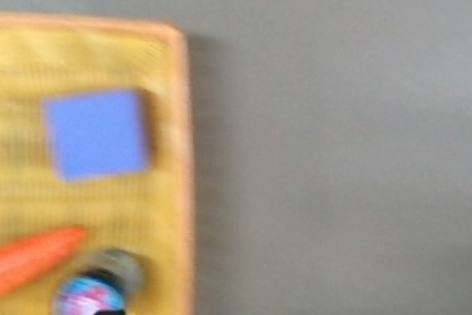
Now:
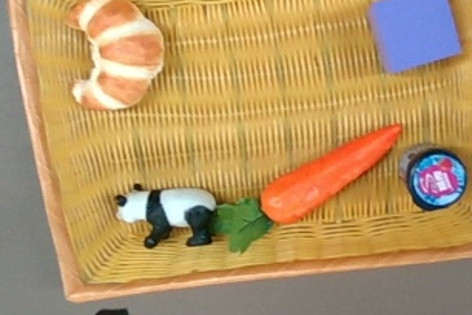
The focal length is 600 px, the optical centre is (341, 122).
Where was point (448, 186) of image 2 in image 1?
hidden
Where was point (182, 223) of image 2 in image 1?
out of view
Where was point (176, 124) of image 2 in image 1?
out of view
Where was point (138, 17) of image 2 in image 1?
out of view
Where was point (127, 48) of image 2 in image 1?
out of view
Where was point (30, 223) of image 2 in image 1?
out of view
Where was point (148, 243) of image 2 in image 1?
out of view
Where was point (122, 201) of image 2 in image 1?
out of view
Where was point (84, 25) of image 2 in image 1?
out of view
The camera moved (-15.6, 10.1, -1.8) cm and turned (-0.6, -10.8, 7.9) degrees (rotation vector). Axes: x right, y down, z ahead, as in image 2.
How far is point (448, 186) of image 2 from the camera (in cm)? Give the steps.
In image 1: hidden, so can't triangulate
Depth ≈ 47.4 cm
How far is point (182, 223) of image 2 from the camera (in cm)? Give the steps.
In image 1: out of view, so can't triangulate
Depth ≈ 53.2 cm
